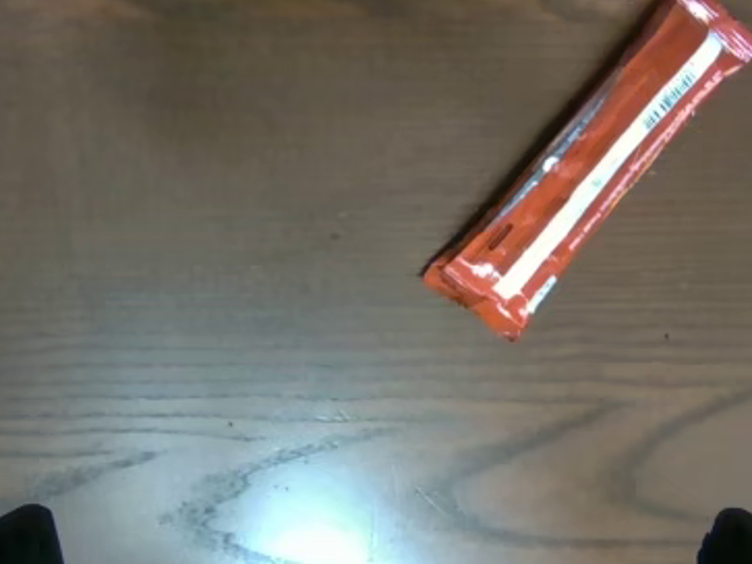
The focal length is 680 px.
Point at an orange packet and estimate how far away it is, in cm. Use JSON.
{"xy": [498, 272], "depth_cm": 29.6}
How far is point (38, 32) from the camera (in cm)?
26.2
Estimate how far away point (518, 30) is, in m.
0.30
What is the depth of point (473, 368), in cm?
31.6
